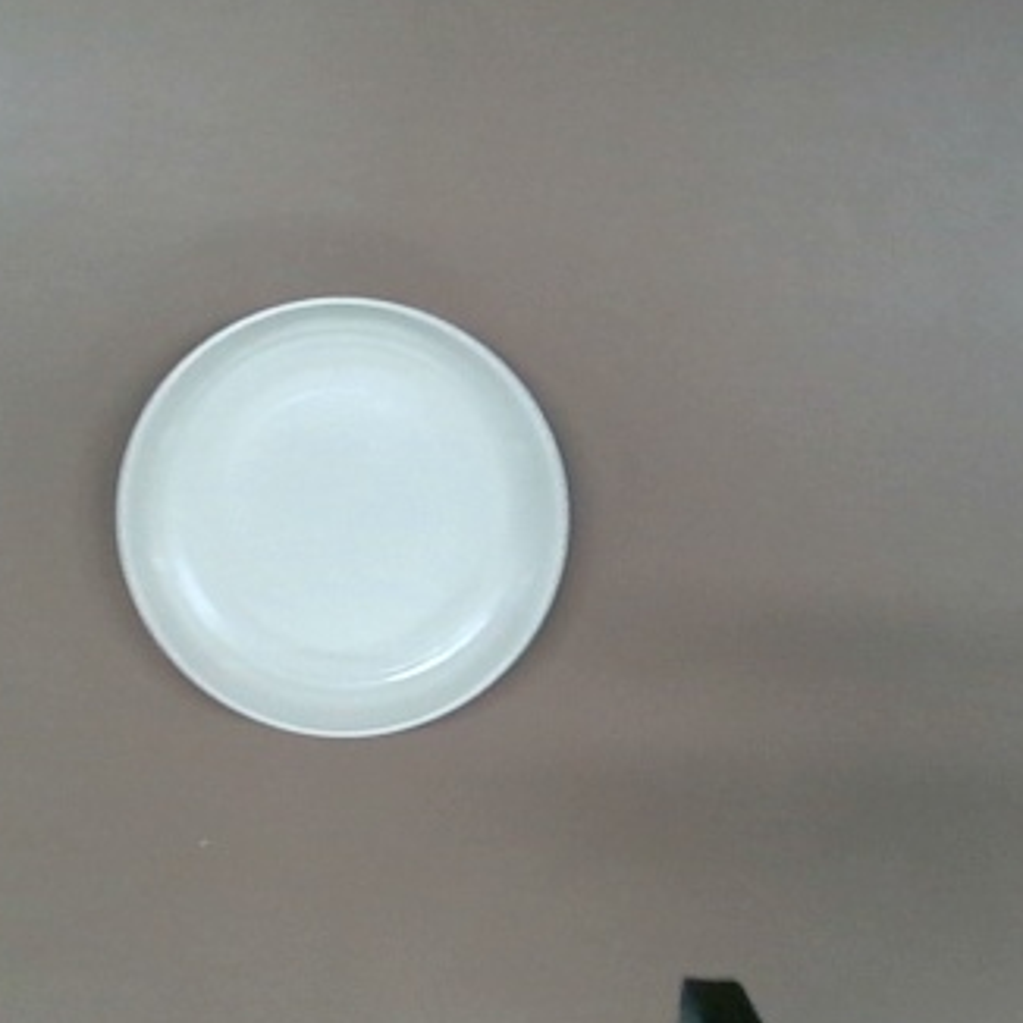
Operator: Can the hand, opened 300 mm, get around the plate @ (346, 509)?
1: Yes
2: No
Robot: 1: Yes
